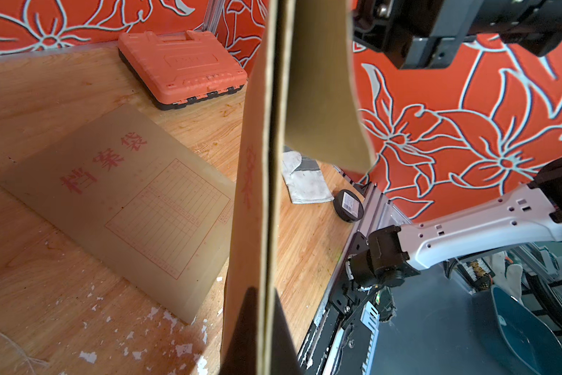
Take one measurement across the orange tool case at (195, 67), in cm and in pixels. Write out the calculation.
Real span ~ 27.2 cm
Opposite edges: (134, 72), (240, 65)
Span in the image = sqrt((240 - 134)**2 + (72 - 65)**2) = 106 px
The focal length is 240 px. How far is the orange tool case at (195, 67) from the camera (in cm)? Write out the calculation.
Distance = focal length * real span / span in the image = 240 * 27.2 / 106 = 61.6 cm
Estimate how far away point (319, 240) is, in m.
0.543
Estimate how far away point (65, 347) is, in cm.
28.3
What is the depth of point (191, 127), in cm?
55.6
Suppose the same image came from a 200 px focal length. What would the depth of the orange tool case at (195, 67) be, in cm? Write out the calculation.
Distance = focal length * real span / span in the image = 200 * 27.2 / 106 = 51.3 cm
